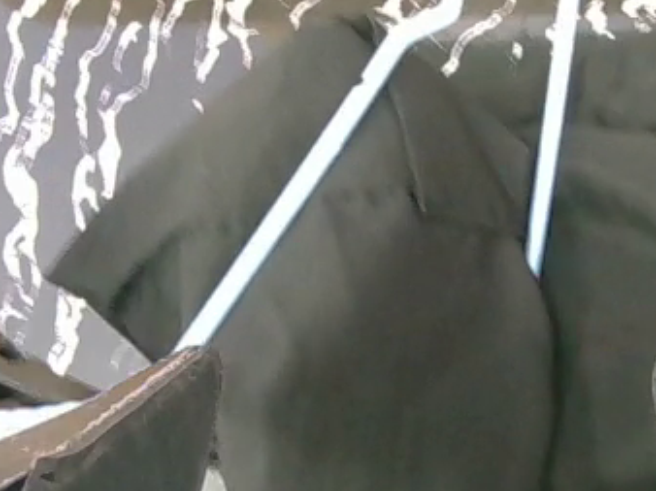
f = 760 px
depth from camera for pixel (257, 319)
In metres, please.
0.213 metres.
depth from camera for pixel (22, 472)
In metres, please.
0.090 metres.
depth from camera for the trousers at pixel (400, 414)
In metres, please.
0.209 metres.
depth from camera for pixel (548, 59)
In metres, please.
0.307 metres.
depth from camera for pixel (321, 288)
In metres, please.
0.211 metres.
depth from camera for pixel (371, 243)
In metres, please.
0.215 metres.
